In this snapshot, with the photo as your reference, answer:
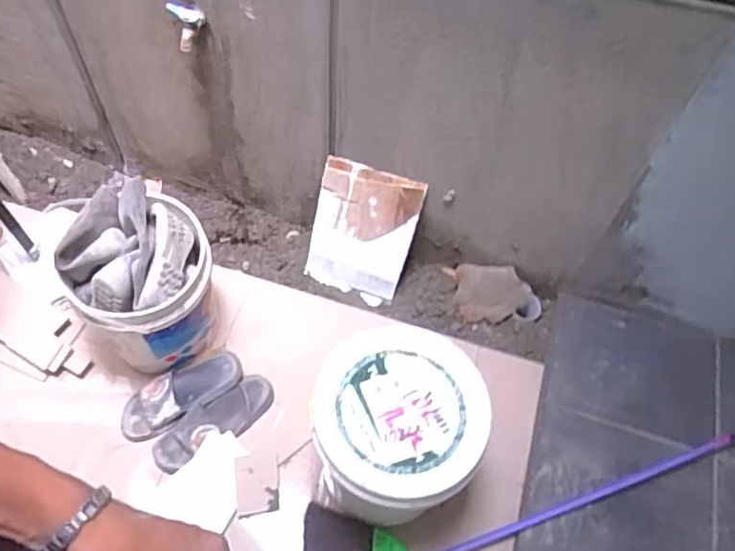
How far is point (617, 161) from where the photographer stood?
4.011ft

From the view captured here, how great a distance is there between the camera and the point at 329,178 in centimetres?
148.1

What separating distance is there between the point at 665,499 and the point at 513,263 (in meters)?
0.613

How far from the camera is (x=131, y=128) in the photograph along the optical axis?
1.557 m

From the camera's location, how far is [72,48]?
136.1 cm

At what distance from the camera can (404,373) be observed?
112.0cm

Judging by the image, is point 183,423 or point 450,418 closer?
point 450,418

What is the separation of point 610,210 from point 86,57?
47.04 inches

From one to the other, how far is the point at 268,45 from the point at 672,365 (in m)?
1.155

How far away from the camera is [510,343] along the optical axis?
161.9 centimetres

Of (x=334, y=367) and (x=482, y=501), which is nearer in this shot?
(x=334, y=367)

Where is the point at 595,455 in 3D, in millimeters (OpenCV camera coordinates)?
(503, 398, 1406)

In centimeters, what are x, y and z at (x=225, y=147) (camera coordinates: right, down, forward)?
(-34.9, -31.5, 151.7)

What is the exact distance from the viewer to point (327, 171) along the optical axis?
146.7cm

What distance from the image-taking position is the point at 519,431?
1417 mm

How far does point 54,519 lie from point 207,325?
3.575ft

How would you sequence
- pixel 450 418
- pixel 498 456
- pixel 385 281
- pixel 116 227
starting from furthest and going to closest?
1. pixel 385 281
2. pixel 498 456
3. pixel 116 227
4. pixel 450 418

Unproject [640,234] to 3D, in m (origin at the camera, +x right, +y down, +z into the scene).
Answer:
(0.582, -0.089, 1.363)

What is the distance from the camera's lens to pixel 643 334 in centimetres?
153.3

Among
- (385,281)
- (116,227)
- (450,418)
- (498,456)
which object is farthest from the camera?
(385,281)

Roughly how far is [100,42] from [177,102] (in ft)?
0.659

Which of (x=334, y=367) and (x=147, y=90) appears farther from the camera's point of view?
(x=147, y=90)

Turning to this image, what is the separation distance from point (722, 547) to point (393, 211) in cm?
101.3
